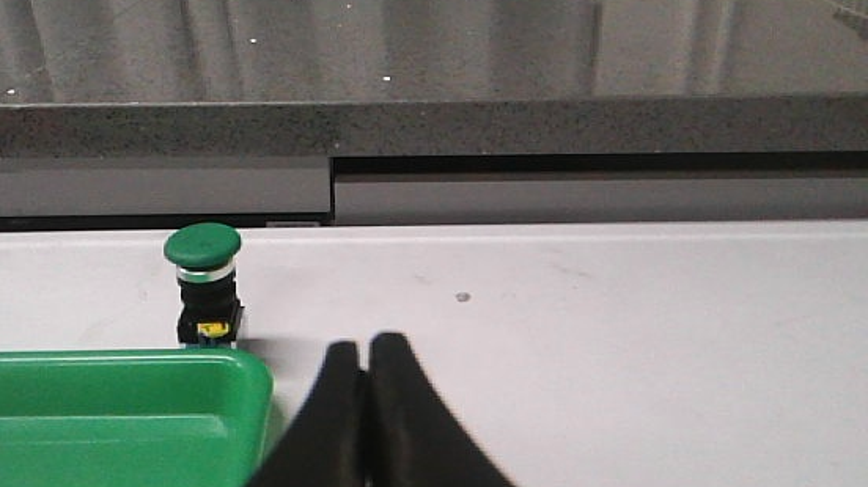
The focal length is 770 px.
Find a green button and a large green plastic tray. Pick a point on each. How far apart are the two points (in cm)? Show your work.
Green button: at (202, 245), depth ≈ 38.7 cm
Large green plastic tray: at (76, 465), depth ≈ 35.9 cm
Gap across the image ≈ 11.1 cm
Depth gap = 38.7 - 35.9 = 2.8 cm
Total distance = √(gap across the image² + depth gap²) = √(11.1² + 2.8²) = 11.4 cm
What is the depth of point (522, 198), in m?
0.558
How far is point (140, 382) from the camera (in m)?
0.386
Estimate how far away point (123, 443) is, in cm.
37.1
